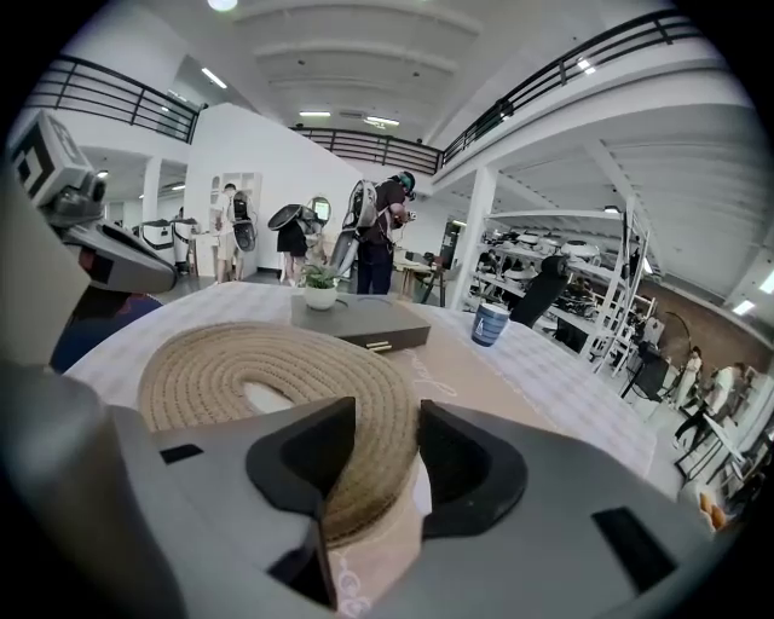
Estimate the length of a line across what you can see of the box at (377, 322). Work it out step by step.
Physical size ~ 29.2 cm
Opposite edges: (292, 296), (428, 339)
Apparent size = sqrt((428 - 292)**2 + (339 - 296)**2) = 143 px
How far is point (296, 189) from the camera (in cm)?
272.9
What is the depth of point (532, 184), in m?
2.442
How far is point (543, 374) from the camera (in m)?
0.331
